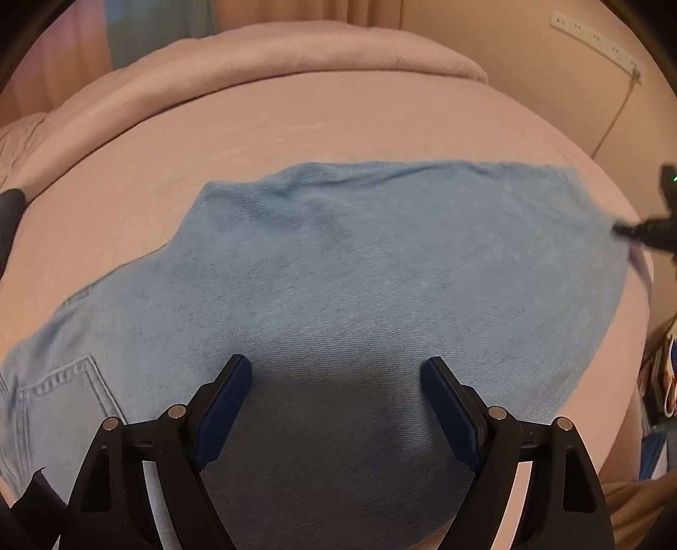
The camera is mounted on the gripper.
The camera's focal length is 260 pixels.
By my estimate, pixel (264, 245) is 166 mm from the camera.
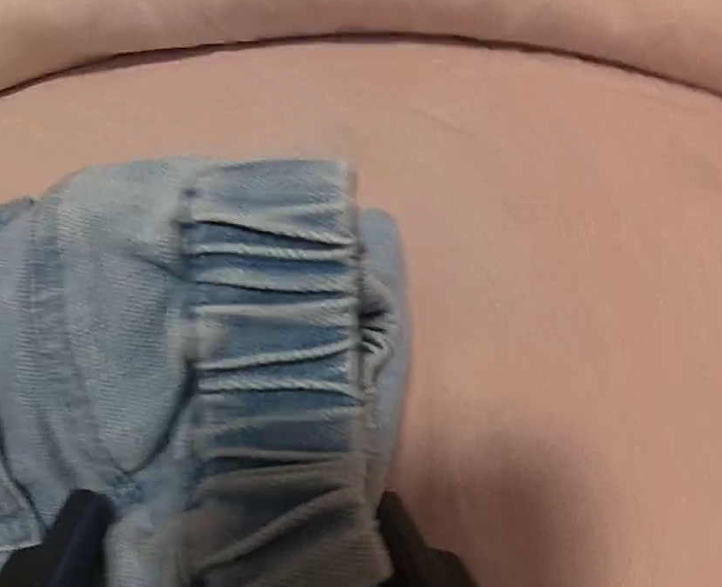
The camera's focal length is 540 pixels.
By my estimate, pixel (342, 259) is 113 mm from the camera.
